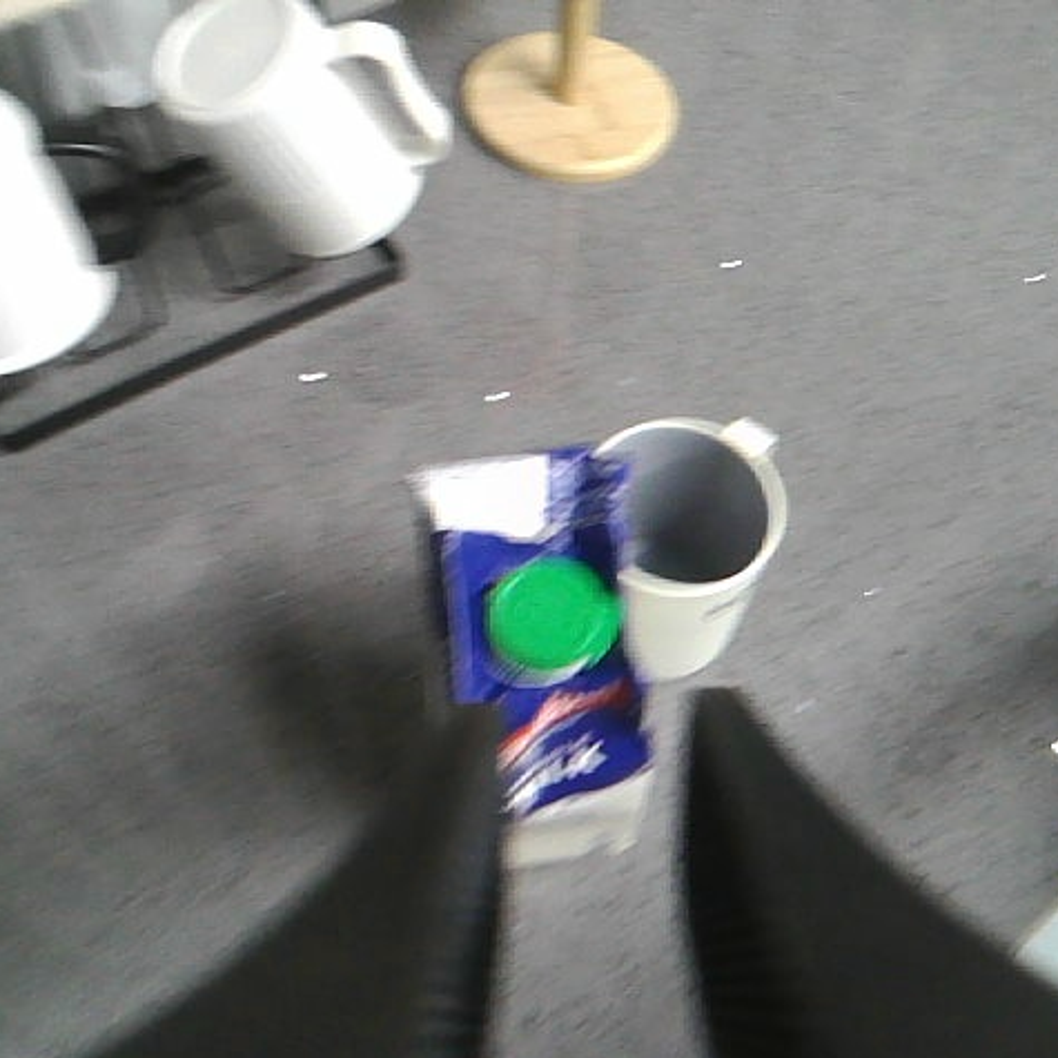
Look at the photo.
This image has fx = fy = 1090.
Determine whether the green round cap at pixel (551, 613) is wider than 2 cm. yes
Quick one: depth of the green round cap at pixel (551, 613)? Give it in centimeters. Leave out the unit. 31
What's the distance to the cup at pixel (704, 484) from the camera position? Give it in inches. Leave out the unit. 19
